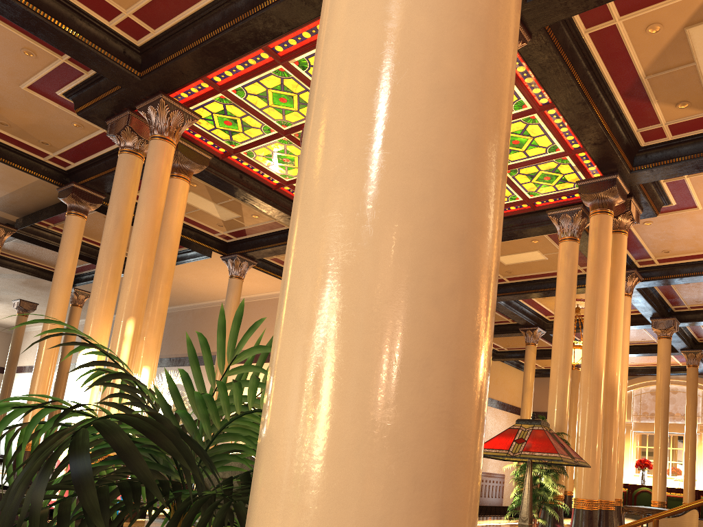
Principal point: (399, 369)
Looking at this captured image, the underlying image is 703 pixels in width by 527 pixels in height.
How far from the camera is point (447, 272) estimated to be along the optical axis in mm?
831

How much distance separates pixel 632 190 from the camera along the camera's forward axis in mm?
9699

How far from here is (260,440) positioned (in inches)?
34.5

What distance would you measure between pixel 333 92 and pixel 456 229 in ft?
0.95

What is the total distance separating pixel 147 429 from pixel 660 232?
1256 centimetres

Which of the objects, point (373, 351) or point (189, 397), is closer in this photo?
point (373, 351)

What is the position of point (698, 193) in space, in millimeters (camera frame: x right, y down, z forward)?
(5093, -3013, 10215)

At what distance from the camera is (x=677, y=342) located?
18.9m

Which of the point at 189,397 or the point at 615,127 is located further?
the point at 615,127

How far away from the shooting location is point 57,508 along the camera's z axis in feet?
5.76

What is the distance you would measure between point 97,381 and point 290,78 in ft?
26.3

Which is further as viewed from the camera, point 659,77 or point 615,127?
point 615,127

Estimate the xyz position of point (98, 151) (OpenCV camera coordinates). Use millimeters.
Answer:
(-5479, -3939, 10791)

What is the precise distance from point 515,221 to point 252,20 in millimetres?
6419

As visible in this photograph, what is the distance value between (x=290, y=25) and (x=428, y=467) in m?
7.32

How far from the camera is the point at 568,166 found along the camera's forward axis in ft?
31.8

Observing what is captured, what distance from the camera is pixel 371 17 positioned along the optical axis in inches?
34.9

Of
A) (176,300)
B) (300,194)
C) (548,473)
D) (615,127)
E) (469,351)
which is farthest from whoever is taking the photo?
(176,300)

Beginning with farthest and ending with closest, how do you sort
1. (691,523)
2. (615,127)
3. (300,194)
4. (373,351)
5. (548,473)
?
(691,523) → (548,473) → (615,127) → (300,194) → (373,351)

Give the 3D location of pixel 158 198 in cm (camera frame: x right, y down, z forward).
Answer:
(-339, -239, 834)

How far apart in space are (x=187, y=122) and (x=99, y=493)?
8.79 meters

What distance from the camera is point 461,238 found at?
85 cm

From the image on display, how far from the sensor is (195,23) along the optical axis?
23.7 feet
